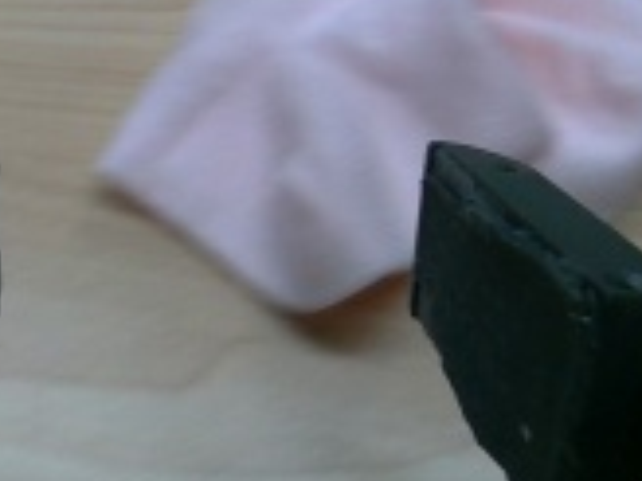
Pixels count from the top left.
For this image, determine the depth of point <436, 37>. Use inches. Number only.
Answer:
7
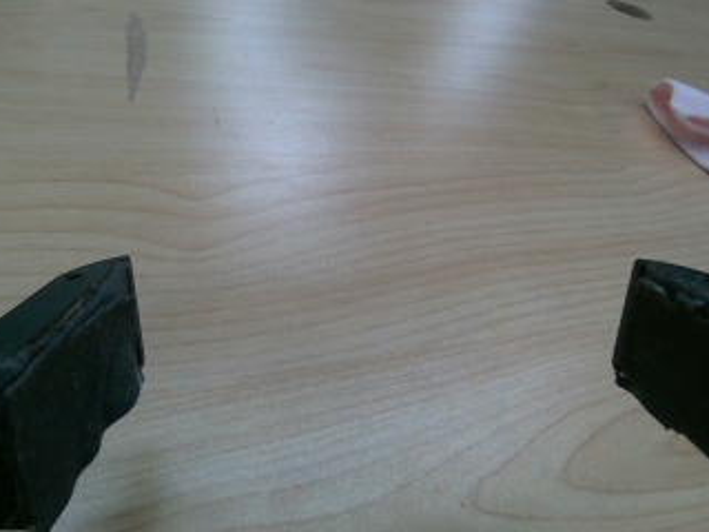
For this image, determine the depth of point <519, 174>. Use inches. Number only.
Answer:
9
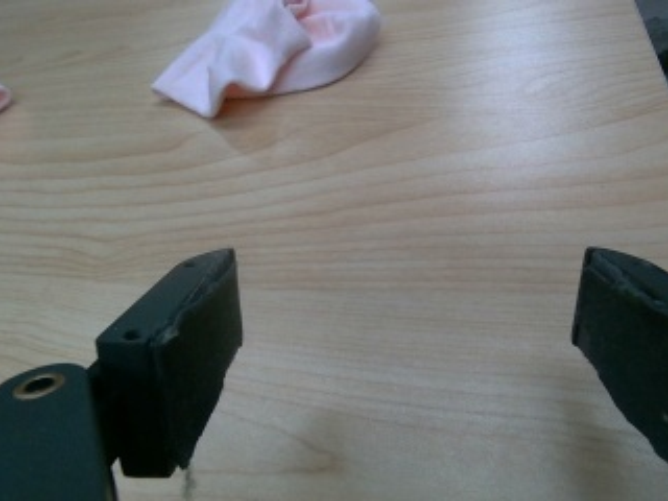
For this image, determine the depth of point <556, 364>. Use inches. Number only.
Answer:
4
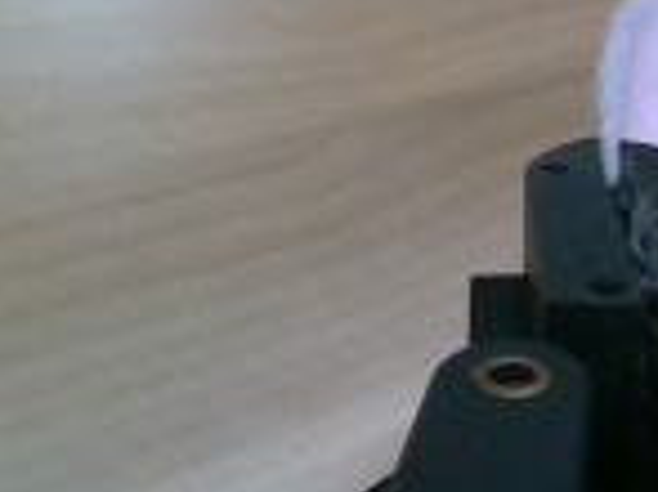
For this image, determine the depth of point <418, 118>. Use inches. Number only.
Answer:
9
